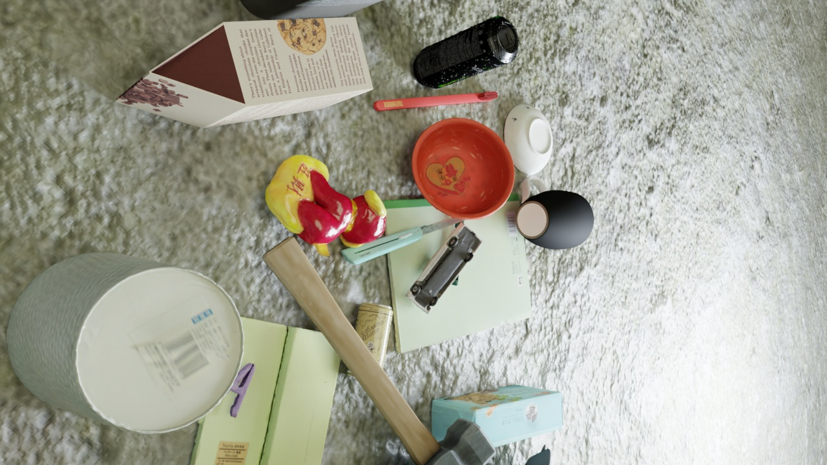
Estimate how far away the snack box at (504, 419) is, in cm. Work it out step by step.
Edge pixels: (431, 429), (561, 405)
True size parallel to the image plane: about 16.8 cm
Apparent size = sqrt((561 - 431)^2 + (429 - 405)^2) = 132 px
Focal length: about 590 px
Distance from the camera = focal length * true size / apparent size = 590 * 16.8 / 132 = 75.1 cm
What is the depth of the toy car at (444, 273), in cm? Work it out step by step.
Edge pixels: (473, 231), (416, 305)
True size parallel to the image plane: about 11.1 cm
Apparent size = sqrt((473 - 416)^2 + (305 - 231)^2) = 93 px
Distance from the camera = focal length * true size / apparent size = 590 * 11.1 / 93 = 70.4 cm
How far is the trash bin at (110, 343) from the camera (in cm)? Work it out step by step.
Edge pixels: (7, 343), (242, 343)
True size parallel to the image plane: about 17.2 cm
Apparent size = 242 - 7 = 235 px
Distance from the camera = focal length * true size / apparent size = 590 * 17.2 / 235 = 43.2 cm
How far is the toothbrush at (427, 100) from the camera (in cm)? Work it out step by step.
Edge pixels: (373, 106), (498, 95)
True size parallel to the image plane: about 15.9 cm
Apparent size = sqrt((498 - 373)^2 + (106 - 95)^2) = 125 px
Distance from the camera = focal length * true size / apparent size = 590 * 15.9 / 125 = 75.0 cm
